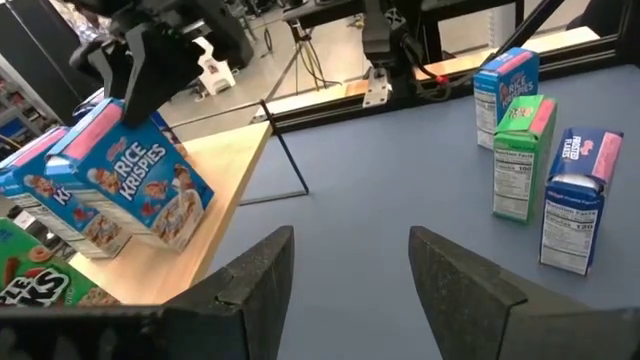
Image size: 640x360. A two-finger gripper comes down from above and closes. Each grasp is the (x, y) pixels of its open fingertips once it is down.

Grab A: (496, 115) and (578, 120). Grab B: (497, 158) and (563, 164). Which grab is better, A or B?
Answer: A

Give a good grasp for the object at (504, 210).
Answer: [[491, 143], [554, 144]]

